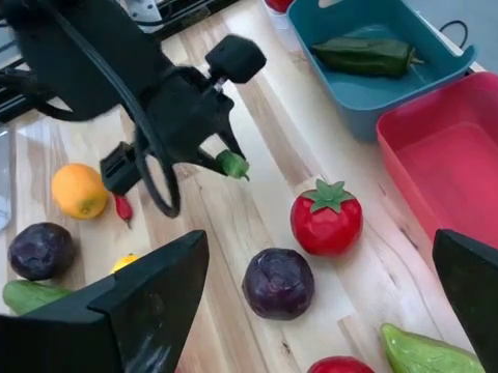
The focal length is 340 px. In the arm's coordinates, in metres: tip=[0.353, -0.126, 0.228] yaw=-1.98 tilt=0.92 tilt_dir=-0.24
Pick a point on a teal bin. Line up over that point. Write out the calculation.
Teal bin: at (363, 19)
Spot straight below the gripper: (359, 338)
Gap right in the image ≈ 0.047 m
Gap up in the image ≈ 0.392 m
Image right, in the arm's axes = (cos(yaw), sin(yaw)) = (cos(-1.98), sin(-1.98)) = (-0.398, -0.917)
Image up, in the arm's axes = (-sin(yaw), cos(yaw)) = (0.917, -0.398)
Move = gap right * image right + gap up * image up = 0.047 * (-0.398, -0.917) + 0.392 * (0.917, -0.398) = (0.341, -0.199) m
Goal = tip + move = (0.353, -0.126) + (0.341, -0.199) = (0.694, -0.325) m
Length of the move = sqrt(0.341^2 + (-0.199)^2) = 0.395 m
Lined up before the move (within 0.02 m)? 0.395 >= 0.02, so no
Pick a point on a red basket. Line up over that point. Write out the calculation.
Red basket: at (497, 182)
Spot straight below the gripper: (359, 338)
Gap right in the image ≈ 0.150 m
Gap up in the image ≈ 0.139 m
Image right, in the arm's axes = (cos(yaw), sin(yaw)) = (cos(-1.98), sin(-1.98)) = (-0.398, -0.917)
Image up, in the arm's axes = (-sin(yaw), cos(yaw)) = (0.917, -0.398)
Move = gap right * image right + gap up * image up = 0.150 * (-0.398, -0.917) + 0.139 * (0.917, -0.398) = (0.068, -0.193) m
Goal = tip + move = (0.353, -0.126) + (0.068, -0.193) = (0.421, -0.319) m
Length of the move = sqrt(0.068^2 + (-0.193)^2) = 0.205 m
Lined up before the move (within 0.02 m)? 0.205 >= 0.02, so no
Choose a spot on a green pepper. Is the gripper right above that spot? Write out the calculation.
Green pepper: at (375, 57)
Spot straight below the gripper: (359, 338)
Gap right in the image ≈ 0.052 m
Gap up in the image ≈ 0.308 m
Image right, in the arm's axes = (cos(yaw), sin(yaw)) = (cos(-1.98), sin(-1.98)) = (-0.398, -0.917)
Image up, in the arm's axes = (-sin(yaw), cos(yaw)) = (0.917, -0.398)
Move = gap right * image right + gap up * image up = 0.052 * (-0.398, -0.917) + 0.308 * (0.917, -0.398) = (0.262, -0.170) m
Goal = tip + move = (0.353, -0.126) + (0.262, -0.170) = (0.615, -0.296) m
Length of the move = sqrt(0.262^2 + (-0.170)^2) = 0.312 m
Lined up (within 0.02 m)? 0.312 >= 0.02, so no
